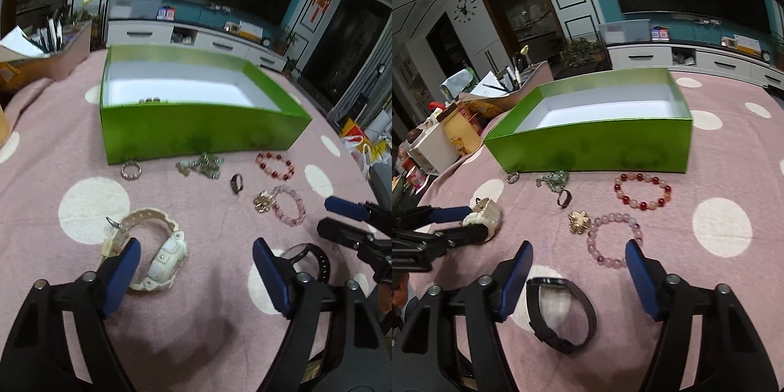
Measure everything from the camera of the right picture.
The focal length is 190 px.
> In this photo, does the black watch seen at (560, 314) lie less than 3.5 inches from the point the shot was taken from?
nope
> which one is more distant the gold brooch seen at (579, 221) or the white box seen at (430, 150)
The white box.
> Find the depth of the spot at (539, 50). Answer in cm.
It's about 249.1 centimeters away.
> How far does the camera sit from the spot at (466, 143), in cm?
Approximately 37.4 centimeters.
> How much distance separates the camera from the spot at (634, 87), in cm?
I'd say 30.9 centimeters.
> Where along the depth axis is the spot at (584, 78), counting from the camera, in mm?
318 millimeters.
